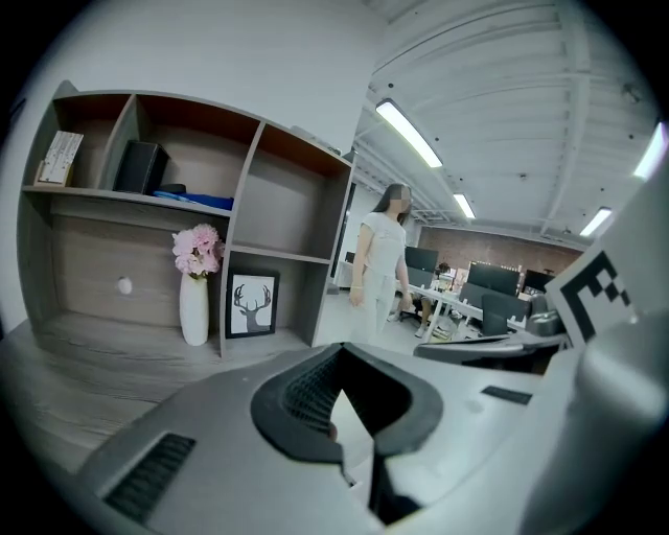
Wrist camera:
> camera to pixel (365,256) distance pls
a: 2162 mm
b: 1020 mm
b
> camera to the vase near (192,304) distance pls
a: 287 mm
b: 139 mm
a
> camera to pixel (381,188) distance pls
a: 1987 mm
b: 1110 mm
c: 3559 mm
c
